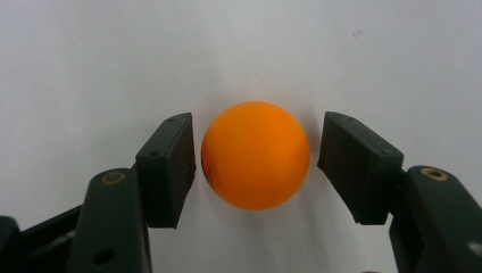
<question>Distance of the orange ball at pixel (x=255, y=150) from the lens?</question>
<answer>In this image, the depth of the orange ball at pixel (x=255, y=150) is roughly 8.1 centimeters.</answer>
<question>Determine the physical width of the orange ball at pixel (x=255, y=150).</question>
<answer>From the image, the width of the orange ball at pixel (x=255, y=150) is estimated at 3.7 centimeters.</answer>
